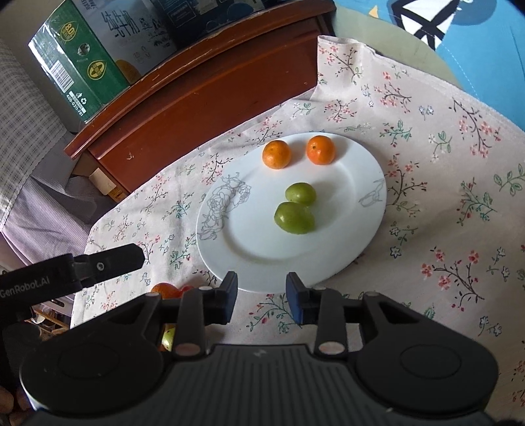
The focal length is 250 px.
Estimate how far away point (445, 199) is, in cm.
17.4
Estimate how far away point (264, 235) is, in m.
0.240
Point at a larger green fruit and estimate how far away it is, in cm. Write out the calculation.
Location: (294, 217)
Endpoints: (274, 213), (315, 223)
Size in pixels = sqrt((315 - 274)^2 + (223 - 213)^2) = 42 px
True size: about 3.7 cm
Distance from the camera = focal length * true size / size in pixels = 250 * 3.7 / 42 = 22.0 cm
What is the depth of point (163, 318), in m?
0.088
